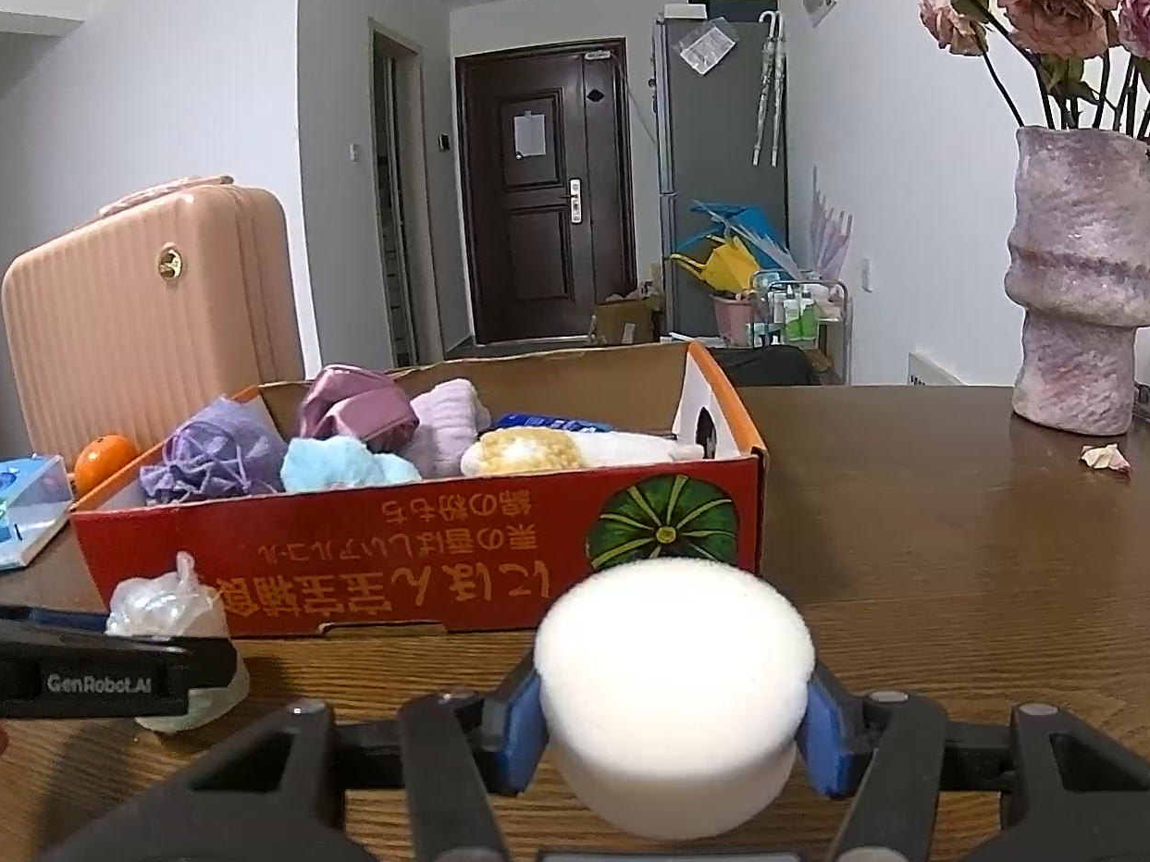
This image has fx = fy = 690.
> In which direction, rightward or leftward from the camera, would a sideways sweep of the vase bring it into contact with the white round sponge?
leftward
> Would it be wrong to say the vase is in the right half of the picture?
no
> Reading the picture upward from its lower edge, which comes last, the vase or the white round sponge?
the vase
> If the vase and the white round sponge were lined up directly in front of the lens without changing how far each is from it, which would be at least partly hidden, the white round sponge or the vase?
the vase
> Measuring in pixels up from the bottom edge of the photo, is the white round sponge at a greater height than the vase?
no
